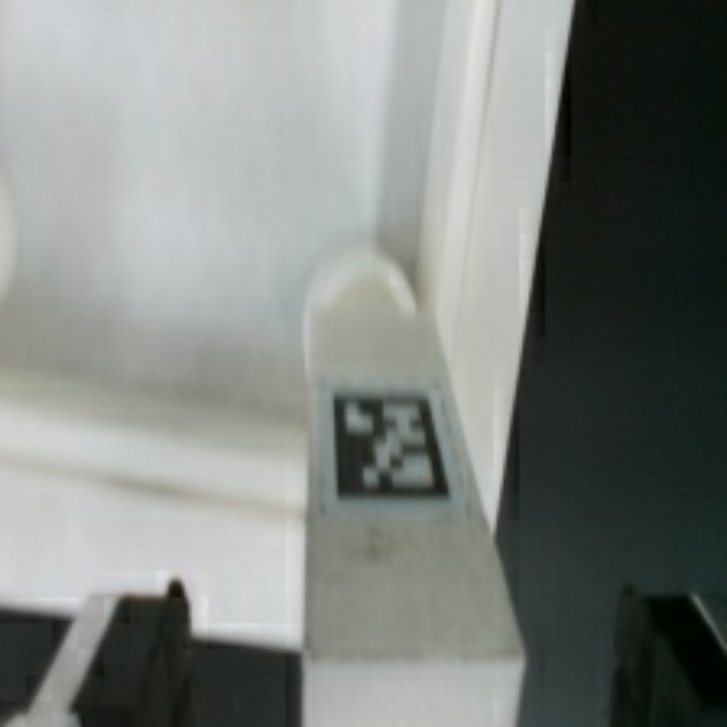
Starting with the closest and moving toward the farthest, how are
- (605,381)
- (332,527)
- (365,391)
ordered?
1. (332,527)
2. (365,391)
3. (605,381)

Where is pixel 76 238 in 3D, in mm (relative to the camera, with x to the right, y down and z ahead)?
(-83, -19, 146)

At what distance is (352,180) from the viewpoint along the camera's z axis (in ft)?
0.521

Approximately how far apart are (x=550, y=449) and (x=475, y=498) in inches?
4.31

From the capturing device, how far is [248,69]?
0.491ft

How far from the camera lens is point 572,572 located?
0.194 m

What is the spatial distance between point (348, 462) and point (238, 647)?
10.1 centimetres

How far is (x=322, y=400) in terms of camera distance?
101mm

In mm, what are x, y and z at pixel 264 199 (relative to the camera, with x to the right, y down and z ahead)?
(-31, -27, 155)

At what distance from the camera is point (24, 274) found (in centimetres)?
14.5

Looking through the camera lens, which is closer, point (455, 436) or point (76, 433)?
point (455, 436)

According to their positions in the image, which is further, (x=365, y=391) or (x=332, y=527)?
(x=365, y=391)

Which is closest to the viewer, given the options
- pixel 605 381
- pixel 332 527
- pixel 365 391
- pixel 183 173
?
pixel 332 527

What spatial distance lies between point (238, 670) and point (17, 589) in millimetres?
68

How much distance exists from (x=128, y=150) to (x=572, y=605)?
0.176 meters

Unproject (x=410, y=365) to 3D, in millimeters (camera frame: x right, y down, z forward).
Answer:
(9, 1, 110)

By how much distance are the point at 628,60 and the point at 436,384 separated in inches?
4.52

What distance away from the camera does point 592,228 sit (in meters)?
0.178

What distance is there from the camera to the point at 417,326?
0.120m

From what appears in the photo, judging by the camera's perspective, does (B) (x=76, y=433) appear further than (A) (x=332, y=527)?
Yes

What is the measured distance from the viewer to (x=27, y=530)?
127 millimetres

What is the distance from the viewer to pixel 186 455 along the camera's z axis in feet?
0.435
